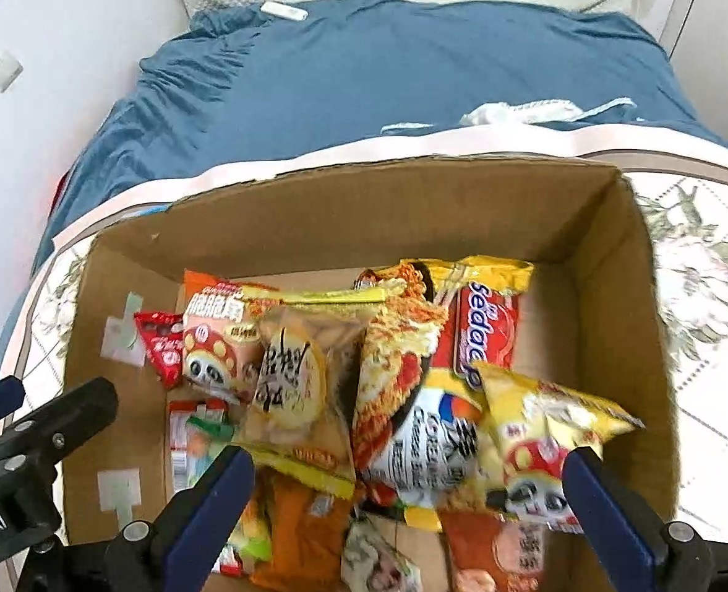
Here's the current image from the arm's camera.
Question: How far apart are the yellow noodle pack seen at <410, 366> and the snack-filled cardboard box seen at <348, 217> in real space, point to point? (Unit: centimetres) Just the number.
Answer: 10.7

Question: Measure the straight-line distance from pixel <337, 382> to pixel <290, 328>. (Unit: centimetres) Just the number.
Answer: 4.8

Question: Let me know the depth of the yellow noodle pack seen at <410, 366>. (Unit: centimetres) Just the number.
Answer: 24.9

